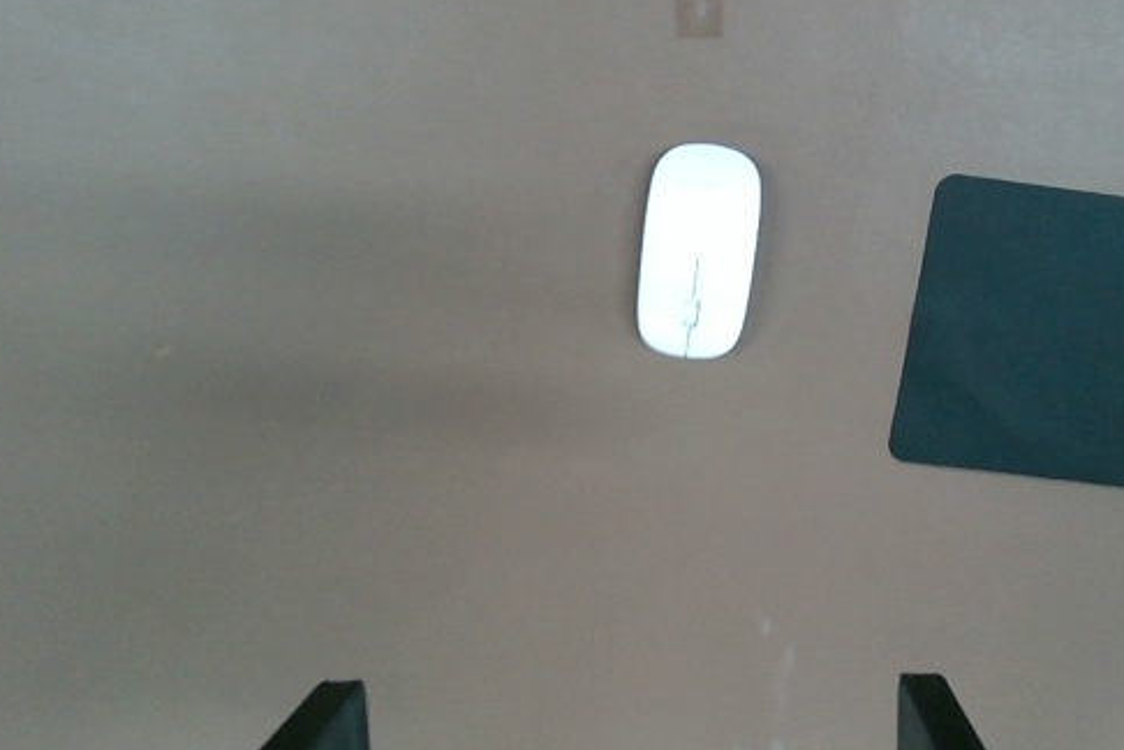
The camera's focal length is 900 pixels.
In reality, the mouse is 0.057 m wide.
